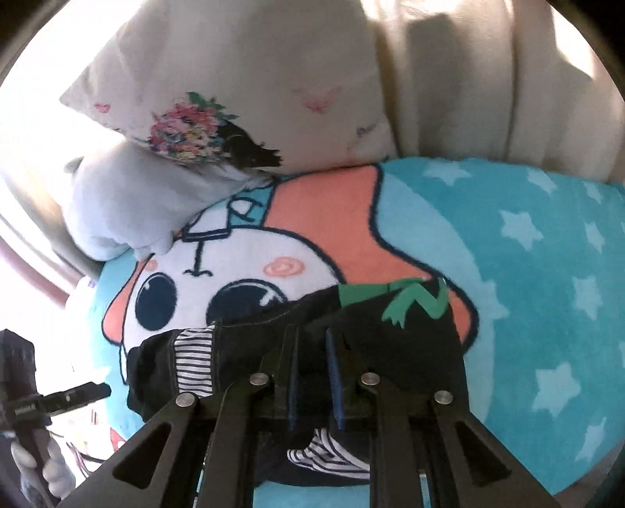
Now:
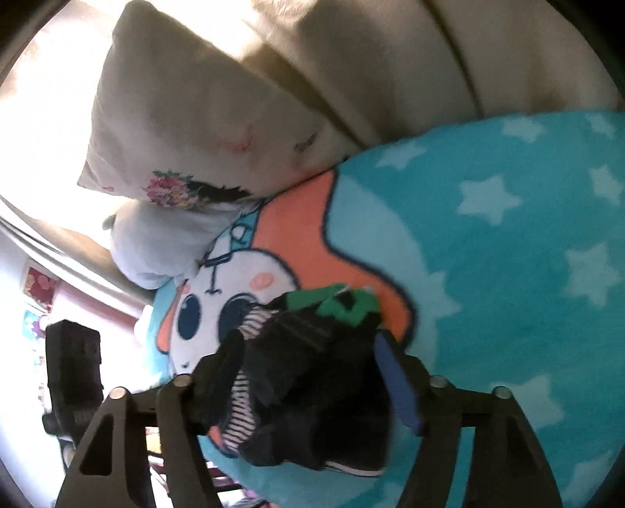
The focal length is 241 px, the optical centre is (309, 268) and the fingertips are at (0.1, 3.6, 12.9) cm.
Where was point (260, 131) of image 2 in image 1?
[343, 99]
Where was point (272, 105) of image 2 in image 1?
[371, 79]
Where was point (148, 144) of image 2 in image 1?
[213, 50]
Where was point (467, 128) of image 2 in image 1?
[501, 167]
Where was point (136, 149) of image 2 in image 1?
[190, 51]
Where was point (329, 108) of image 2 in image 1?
[394, 106]
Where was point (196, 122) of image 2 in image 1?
[294, 53]
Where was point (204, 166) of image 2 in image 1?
[263, 109]
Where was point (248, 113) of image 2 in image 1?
[346, 75]
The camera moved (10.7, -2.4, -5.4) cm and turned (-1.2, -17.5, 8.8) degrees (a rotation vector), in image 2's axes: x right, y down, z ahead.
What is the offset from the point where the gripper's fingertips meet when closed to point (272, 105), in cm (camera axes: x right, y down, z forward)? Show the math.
Match in image 1: (371, 79)
Lens distortion: too large to triangulate
Estimated depth ~ 19.3 cm
Right of the camera ~ -3.6 cm
Down from the camera ~ -15.9 cm
From the fingertips = (right, down, depth) - fingertips = (-3.6, -15.9, 19.3) - (0.1, 3.6, 12.9) = (-3.7, -19.5, 6.4) cm
Would the fingertips close on that exact spot? no
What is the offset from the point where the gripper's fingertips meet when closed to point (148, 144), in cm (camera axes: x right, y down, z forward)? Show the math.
Match in image 1: (213, 50)
Lens distortion: too large to triangulate
Estimated depth ~ 18.0 cm
Right of the camera ~ -16.5 cm
Down from the camera ~ -12.6 cm
From the fingertips = (right, down, depth) - fingertips = (-16.5, -12.6, 18.0) - (0.1, 3.6, 12.9) = (-16.6, -16.2, 5.1) cm
Would the fingertips close on that exact spot? no
